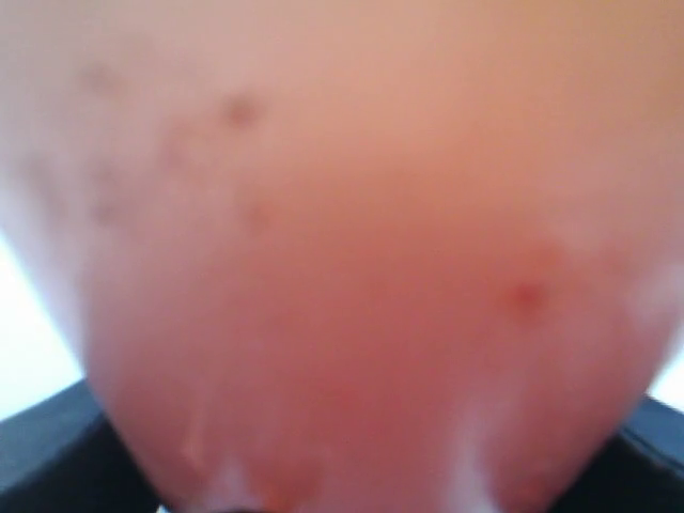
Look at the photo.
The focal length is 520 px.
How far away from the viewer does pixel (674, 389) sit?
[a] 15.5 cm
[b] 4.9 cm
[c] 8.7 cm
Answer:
a
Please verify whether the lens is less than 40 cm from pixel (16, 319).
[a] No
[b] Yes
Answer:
b
